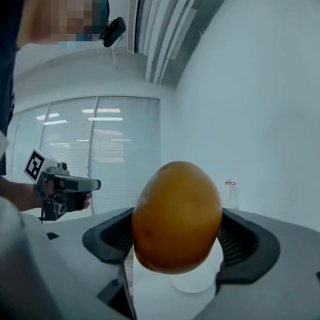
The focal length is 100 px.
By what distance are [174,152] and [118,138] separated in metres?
0.962

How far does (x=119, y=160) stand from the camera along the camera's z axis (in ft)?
5.306

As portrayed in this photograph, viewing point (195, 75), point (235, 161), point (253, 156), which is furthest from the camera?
point (195, 75)

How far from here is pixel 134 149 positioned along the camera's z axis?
1666mm

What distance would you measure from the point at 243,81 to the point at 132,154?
1.613 metres

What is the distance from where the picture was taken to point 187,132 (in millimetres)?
1264

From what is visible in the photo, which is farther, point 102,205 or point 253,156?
point 102,205

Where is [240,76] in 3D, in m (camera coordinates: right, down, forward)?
(0.488, -0.548, 0.412)

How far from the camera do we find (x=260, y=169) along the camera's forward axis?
357 mm

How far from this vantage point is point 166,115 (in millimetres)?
1789

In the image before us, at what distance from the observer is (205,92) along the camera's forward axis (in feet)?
2.720

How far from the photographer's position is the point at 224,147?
62.4 centimetres

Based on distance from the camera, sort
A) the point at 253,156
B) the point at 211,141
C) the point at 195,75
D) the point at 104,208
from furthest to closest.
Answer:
the point at 104,208 > the point at 195,75 > the point at 211,141 > the point at 253,156

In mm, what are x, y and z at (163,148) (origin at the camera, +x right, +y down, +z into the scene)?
(65, -193, 1709)

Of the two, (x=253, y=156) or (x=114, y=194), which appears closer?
(x=253, y=156)

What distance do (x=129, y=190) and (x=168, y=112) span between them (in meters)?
1.506

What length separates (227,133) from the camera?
0.592 meters

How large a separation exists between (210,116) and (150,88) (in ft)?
5.336

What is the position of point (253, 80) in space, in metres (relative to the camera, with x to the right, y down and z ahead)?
(0.499, -0.458, 0.333)

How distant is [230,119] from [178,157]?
1.093 metres

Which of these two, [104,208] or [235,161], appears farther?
[104,208]

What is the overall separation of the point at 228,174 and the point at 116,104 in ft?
6.638

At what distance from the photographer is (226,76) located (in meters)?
0.528
